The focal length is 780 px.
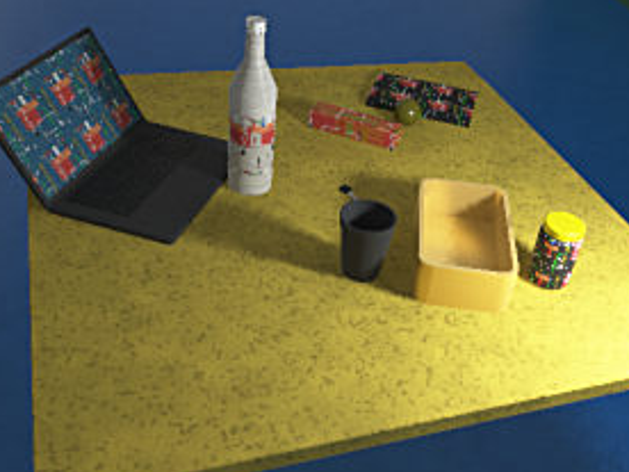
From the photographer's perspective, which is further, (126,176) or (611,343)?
(126,176)

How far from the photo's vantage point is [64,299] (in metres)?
1.112

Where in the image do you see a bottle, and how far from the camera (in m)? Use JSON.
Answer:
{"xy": [251, 117], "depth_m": 1.261}

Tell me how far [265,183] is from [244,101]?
16.5cm

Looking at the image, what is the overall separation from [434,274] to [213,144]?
0.536 metres

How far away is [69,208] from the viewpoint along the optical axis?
49.67 inches

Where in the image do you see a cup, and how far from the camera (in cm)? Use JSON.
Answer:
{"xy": [363, 245], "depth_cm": 113.4}

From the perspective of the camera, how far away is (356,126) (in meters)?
1.517

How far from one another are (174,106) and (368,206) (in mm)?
578

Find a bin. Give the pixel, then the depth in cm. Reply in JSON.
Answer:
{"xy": [463, 240], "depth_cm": 129.1}

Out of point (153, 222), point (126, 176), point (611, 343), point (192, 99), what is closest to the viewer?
point (611, 343)

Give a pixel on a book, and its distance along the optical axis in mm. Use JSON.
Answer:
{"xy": [431, 99], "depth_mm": 1681}

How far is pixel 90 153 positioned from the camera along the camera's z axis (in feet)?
4.465

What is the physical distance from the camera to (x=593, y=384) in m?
1.055

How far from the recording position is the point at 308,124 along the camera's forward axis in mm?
1558

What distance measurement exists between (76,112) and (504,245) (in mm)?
751

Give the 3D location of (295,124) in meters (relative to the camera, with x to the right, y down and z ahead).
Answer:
(-0.039, -0.225, 1.566)

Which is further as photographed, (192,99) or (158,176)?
(192,99)

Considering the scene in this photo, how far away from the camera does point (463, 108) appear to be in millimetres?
1660

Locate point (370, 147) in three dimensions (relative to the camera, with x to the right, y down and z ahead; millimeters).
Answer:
(109, -175, 1519)

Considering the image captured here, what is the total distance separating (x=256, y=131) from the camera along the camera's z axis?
4.192 ft
